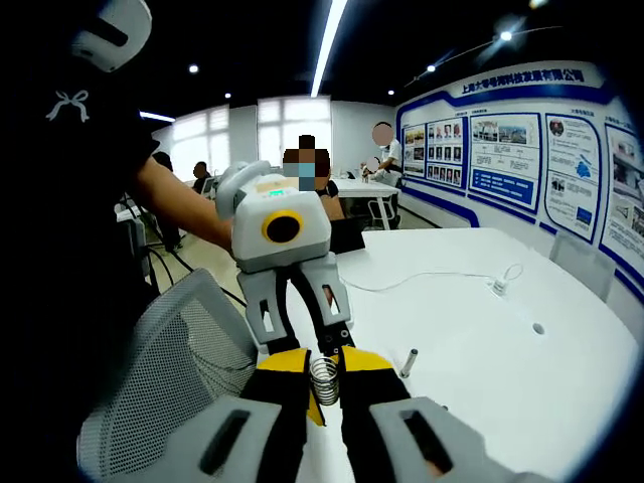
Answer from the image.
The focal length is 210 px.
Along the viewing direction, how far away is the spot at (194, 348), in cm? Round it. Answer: 24cm
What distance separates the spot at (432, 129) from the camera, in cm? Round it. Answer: 289cm
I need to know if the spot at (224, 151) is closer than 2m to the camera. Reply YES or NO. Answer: NO
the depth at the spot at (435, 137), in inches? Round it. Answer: 113in
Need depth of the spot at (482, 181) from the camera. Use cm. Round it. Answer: 207cm
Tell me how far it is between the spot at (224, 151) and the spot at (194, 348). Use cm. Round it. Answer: 480cm
